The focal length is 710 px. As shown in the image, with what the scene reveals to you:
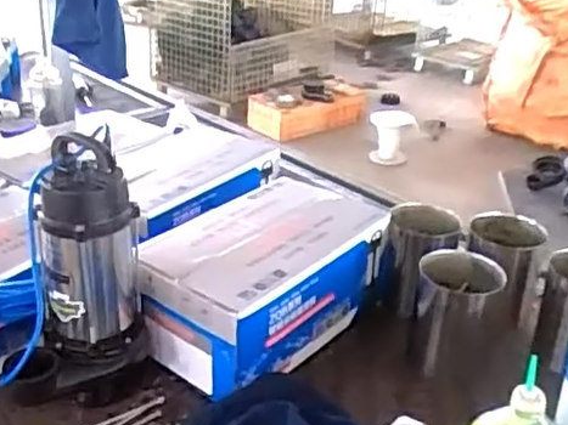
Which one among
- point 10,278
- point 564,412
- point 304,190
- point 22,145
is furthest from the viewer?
point 22,145

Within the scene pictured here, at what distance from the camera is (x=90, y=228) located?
0.871 m

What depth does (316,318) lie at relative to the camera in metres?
1.093

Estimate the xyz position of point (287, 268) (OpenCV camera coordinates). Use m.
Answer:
(0.003, 0.081, 1.039)

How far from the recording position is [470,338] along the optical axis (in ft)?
3.643

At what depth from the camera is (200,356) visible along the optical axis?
106.4 cm

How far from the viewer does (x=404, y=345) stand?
1153mm

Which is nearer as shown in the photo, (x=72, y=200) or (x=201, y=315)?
(x=72, y=200)

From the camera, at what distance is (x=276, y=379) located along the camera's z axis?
104.0 centimetres

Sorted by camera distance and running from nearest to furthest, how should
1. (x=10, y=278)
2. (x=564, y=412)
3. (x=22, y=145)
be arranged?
1. (x=564, y=412)
2. (x=10, y=278)
3. (x=22, y=145)

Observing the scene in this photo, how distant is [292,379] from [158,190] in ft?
1.430

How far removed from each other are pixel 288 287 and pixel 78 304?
0.958 feet

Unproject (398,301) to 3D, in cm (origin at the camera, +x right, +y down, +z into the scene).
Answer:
(19.5, 15.4, 127.5)

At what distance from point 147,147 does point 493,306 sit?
0.725 meters

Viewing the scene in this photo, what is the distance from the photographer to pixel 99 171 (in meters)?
0.914

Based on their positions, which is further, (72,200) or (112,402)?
(112,402)

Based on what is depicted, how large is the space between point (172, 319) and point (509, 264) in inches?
21.73

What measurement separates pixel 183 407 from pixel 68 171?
37.9 cm

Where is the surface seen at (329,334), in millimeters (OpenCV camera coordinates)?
(68, 190, 1138)

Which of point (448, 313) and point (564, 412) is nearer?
point (564, 412)

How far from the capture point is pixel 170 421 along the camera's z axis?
0.990 m

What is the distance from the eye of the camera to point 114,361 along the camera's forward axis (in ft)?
3.259

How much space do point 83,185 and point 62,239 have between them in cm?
7.6
